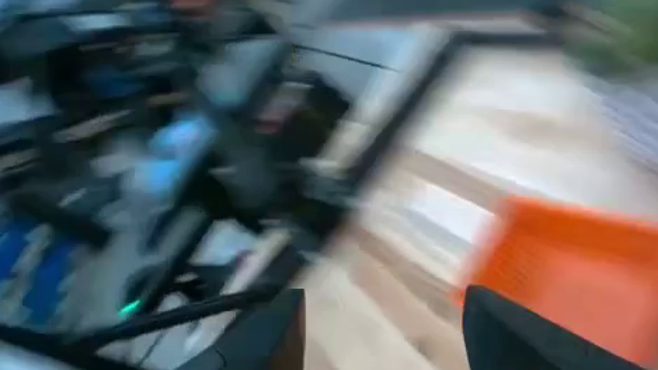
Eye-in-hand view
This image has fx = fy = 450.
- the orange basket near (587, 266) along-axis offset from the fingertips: 0.272 m
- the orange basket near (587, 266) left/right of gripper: right
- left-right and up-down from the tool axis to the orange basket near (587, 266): 0.213 m to the right / 0.119 m down
